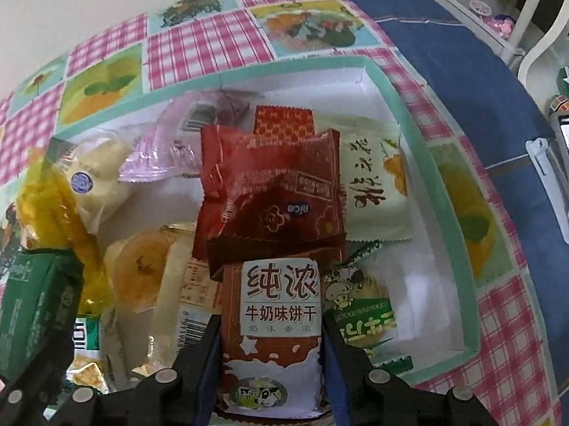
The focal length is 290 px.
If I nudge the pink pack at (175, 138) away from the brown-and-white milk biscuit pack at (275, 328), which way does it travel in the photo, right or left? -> left
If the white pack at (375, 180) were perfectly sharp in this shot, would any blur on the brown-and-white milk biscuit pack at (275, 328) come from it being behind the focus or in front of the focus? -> in front of the focus
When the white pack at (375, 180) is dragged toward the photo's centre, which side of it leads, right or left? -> left
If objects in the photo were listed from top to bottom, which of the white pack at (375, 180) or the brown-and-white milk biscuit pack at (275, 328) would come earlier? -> the white pack
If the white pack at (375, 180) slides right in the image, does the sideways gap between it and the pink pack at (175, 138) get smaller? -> no
